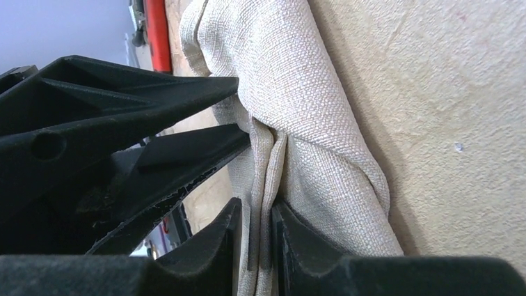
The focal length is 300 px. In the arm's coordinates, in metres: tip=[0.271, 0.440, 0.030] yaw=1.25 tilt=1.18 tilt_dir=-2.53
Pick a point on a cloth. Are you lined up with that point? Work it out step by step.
Cloth: at (250, 38)
Going straight down, the gripper lands at: (256, 203)
Gap right in the picture ~ 0.006 m
Gap up in the picture ~ 0.075 m
Picture right, in the arm's axes = (cos(yaw), sin(yaw)) = (cos(1.25), sin(1.25)) = (0.315, 0.949)
Picture up, in the arm's axes = (-sin(yaw), cos(yaw)) = (-0.949, 0.315)
Move = gap right * picture right + gap up * picture up = 0.006 * (0.315, 0.949) + 0.075 * (-0.949, 0.315) = (-0.069, 0.029) m
New position = tip + move = (0.271, 0.440) + (-0.069, 0.029) = (0.202, 0.469) m
Length of the move = sqrt((-0.069)**2 + 0.029**2) = 0.075 m
Lined up (within 0.02 m)? 0.075 >= 0.02, so no
